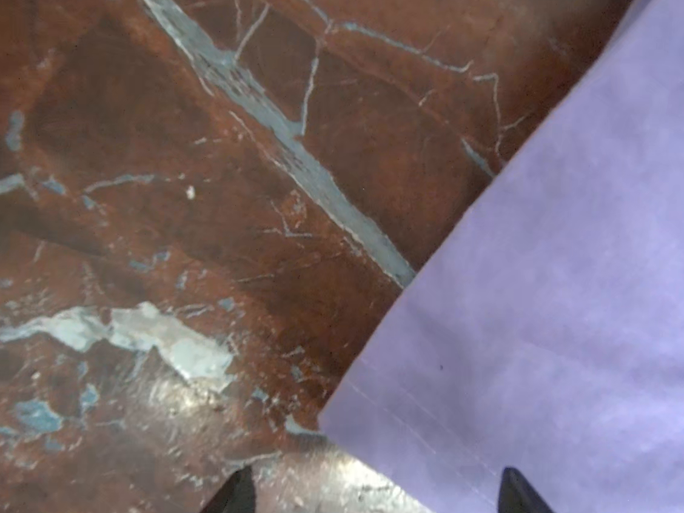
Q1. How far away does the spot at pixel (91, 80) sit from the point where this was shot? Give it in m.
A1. 0.100 m

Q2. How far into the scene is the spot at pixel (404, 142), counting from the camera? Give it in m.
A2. 0.103 m

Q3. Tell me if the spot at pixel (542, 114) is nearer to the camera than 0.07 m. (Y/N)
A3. N

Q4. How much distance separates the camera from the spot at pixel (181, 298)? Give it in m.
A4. 0.106 m

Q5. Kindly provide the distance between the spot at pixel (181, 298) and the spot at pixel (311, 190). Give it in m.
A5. 0.041 m

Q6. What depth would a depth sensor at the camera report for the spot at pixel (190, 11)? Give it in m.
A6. 0.098 m

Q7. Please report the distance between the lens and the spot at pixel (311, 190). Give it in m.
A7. 0.104 m

